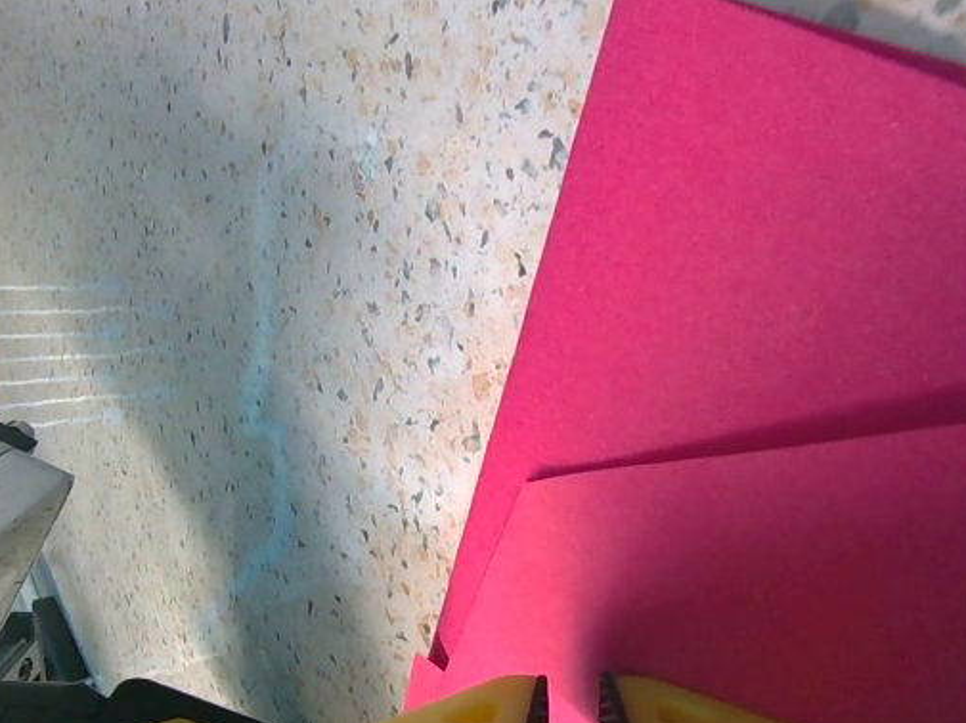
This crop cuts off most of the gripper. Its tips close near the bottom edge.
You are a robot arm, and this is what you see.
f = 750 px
Vertically, in the tool's frame, how far is it from the tool tip's line to the pink paper at (x=823, y=234), in cm? Tell me briefly.
Estimate: 5.8 centimetres up.
Determine the left-right offset of the pink paper at (x=823, y=234) from the fingertips. I need it in cm. Tell me briefly.
Maybe 2.2 centimetres right.
